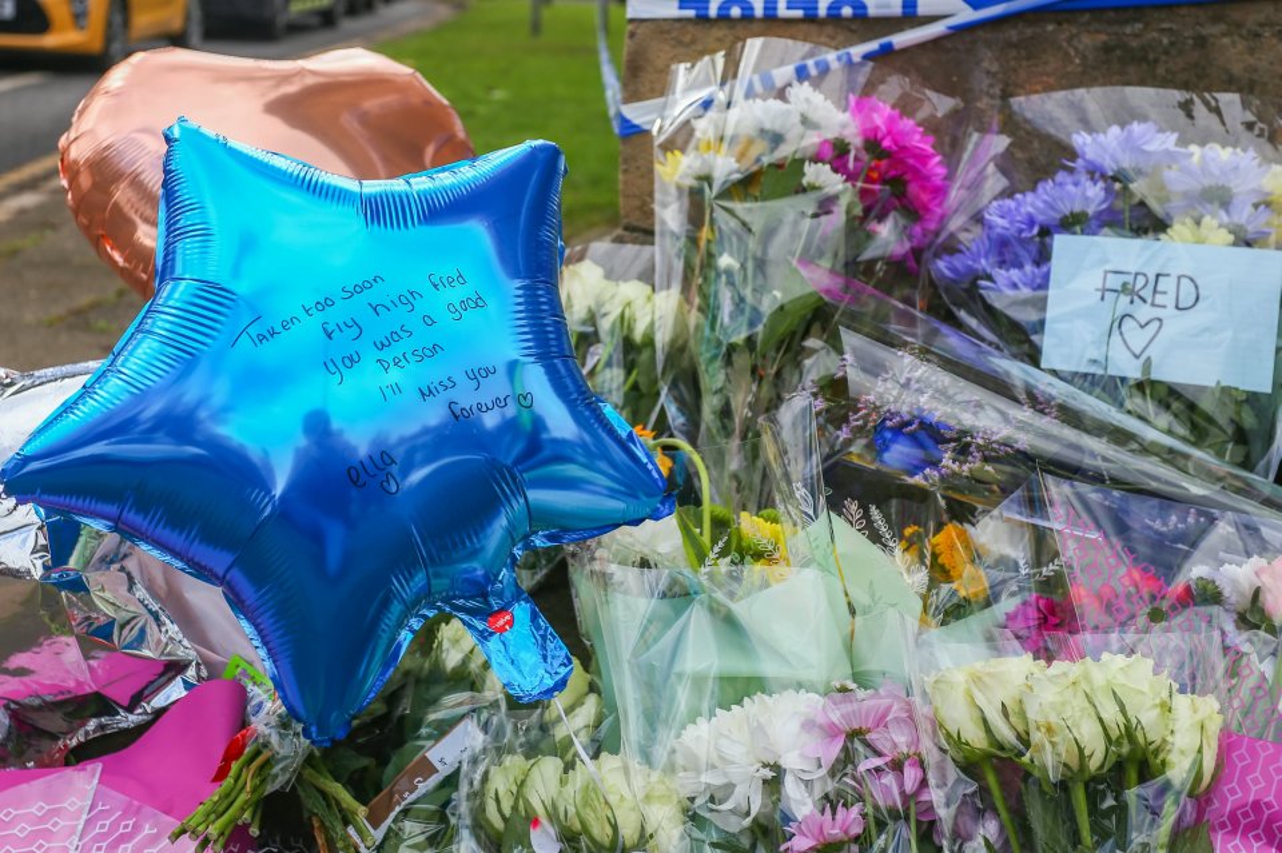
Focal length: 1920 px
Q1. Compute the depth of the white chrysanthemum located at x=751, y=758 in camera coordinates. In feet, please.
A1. 4.3

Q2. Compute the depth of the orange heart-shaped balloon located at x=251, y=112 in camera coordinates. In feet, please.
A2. 5.8

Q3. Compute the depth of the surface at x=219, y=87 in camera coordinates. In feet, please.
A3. 5.8

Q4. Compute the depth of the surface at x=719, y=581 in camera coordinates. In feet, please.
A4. 4.6

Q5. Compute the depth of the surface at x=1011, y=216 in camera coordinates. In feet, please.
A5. 5.9

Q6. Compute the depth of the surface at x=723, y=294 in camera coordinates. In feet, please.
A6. 5.7

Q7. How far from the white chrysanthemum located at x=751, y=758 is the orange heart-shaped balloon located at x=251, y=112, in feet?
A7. 2.6

